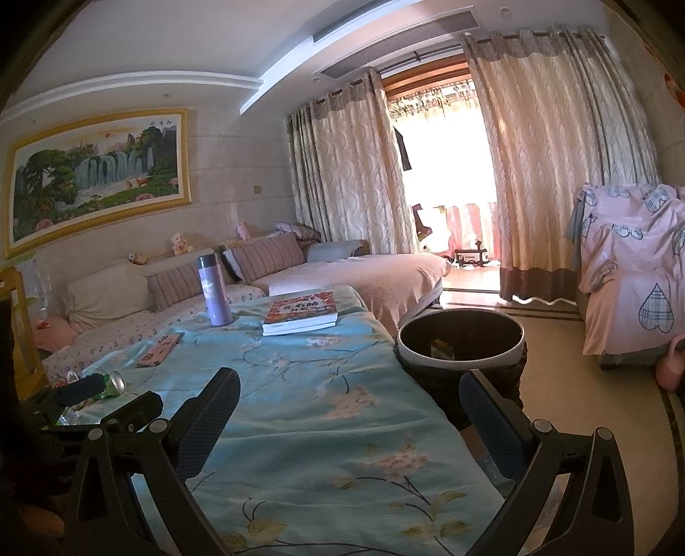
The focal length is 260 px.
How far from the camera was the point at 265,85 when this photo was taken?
193.6cm

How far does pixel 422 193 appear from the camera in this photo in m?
3.300

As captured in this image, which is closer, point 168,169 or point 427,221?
point 168,169

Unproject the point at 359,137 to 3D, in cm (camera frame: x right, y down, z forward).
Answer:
(11.8, -148.2, 219.0)

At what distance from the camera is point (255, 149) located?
2.540 metres

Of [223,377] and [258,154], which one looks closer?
[223,377]

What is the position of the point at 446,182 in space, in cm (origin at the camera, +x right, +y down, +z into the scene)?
(126.4, -142.0, 299.1)

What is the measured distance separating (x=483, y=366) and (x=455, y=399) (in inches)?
2.06

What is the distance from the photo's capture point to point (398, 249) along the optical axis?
2316 millimetres

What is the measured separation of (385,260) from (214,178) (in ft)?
6.213

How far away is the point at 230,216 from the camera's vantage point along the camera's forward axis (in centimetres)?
241.9

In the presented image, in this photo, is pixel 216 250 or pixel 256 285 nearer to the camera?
pixel 256 285

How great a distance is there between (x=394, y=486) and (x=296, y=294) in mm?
722

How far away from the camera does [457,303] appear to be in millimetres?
1930

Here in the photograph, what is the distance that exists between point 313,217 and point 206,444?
2.971m

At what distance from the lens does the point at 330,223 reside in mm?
2739

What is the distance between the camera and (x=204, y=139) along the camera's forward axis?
2.072m

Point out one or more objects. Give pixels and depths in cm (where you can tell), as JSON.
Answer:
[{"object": "bin", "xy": [460, 340], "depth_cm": 44.8}, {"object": "green can", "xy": [112, 385]}]
